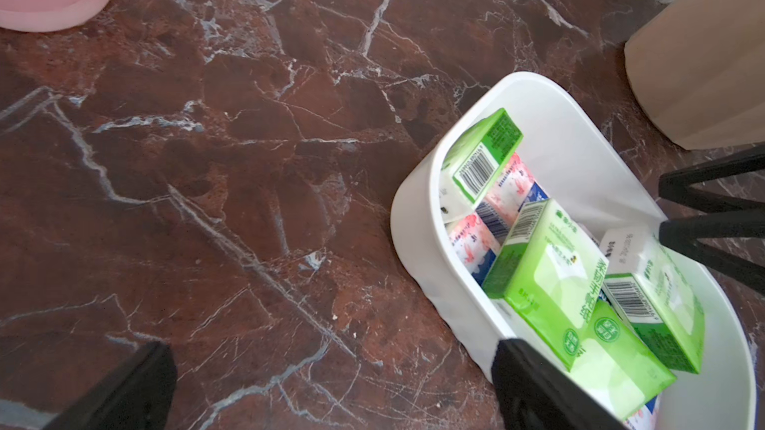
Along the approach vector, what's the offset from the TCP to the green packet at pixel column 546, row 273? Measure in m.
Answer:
about 0.079 m
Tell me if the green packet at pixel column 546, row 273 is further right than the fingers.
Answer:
yes
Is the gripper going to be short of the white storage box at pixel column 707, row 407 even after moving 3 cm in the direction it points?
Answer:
yes
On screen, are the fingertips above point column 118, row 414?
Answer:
yes
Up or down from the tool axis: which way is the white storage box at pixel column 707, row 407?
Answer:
down
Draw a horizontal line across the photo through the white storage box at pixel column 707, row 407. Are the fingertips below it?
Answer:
no
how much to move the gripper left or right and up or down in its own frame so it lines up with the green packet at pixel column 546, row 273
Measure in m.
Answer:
right 0.118 m / down 0.046 m
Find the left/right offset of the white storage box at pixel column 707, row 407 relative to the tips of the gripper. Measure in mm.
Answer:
right 241 mm
